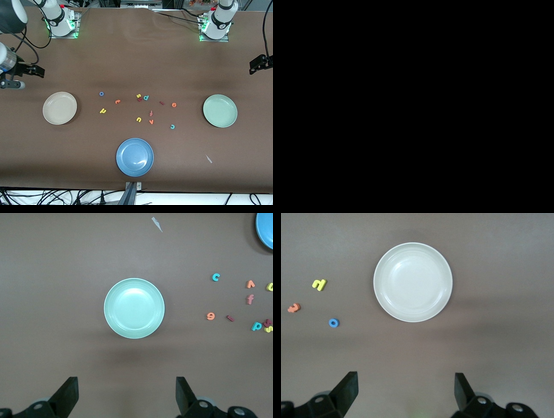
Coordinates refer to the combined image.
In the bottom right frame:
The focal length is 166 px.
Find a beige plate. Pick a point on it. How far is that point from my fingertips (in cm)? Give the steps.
Where the fingertips would meet: pixel (407, 376), depth ≈ 16.4 cm
Beige plate: pixel (413, 282), depth ≈ 43.5 cm
Forward = object depth - fingertip depth = 43.5 - 16.4 = 27.1 cm
Right of the fingertips ≈ -0.3 cm
Down from the fingertips ≈ -14.8 cm
Distance = √(forward² + right² + down²) = √(27.1² + (-0.3)² + (-14.8)²) = 30.9 cm
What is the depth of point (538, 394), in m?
0.551
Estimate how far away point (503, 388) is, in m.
0.542
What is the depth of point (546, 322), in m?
0.480
